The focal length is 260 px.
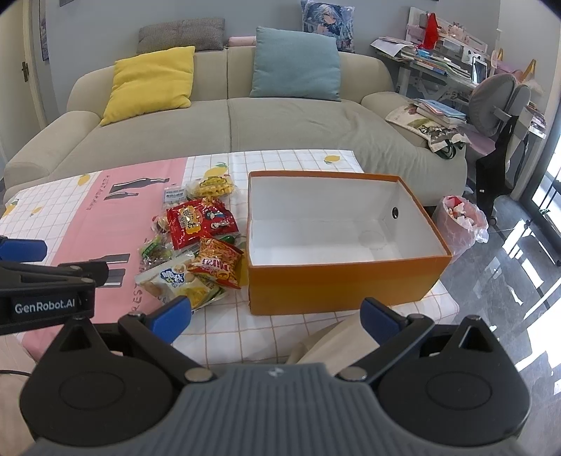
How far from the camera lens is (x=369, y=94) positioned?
1332 mm

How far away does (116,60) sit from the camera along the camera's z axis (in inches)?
42.70

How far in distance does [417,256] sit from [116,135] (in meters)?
1.090

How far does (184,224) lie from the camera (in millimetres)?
464

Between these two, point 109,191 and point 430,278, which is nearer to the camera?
point 430,278

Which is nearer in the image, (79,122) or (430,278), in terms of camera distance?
(430,278)

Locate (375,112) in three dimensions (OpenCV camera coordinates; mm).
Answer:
(517, -653, 1203)

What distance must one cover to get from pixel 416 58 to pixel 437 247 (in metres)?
1.359

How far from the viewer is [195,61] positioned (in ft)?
3.638

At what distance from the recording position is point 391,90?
52.83 inches

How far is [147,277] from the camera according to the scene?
35.9 centimetres

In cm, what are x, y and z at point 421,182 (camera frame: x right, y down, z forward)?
(58.4, -22.1, 93.7)

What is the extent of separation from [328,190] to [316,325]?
0.824 feet

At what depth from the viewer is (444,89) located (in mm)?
1103

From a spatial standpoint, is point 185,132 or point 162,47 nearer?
point 185,132

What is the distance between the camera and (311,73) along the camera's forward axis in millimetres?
1121

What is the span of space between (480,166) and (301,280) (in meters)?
1.237

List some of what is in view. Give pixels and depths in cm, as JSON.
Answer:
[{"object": "empty orange box", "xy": [337, 283], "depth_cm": 34.0}]
